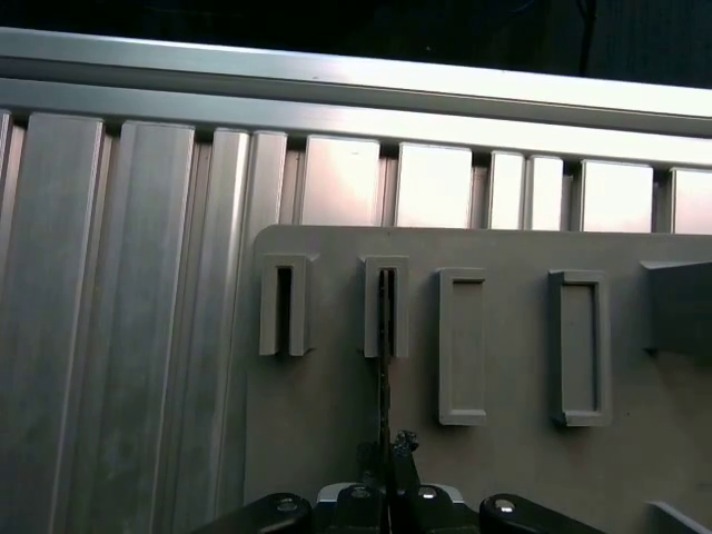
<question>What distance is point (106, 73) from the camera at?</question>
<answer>approximately 0.188 metres</answer>
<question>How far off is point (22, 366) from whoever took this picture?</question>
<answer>approximately 0.177 metres</answer>
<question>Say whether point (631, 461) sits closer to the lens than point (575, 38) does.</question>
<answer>yes</answer>
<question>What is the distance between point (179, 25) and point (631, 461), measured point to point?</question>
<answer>approximately 1.185 metres</answer>
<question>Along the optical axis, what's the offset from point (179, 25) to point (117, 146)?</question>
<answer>approximately -0.830 metres</answer>
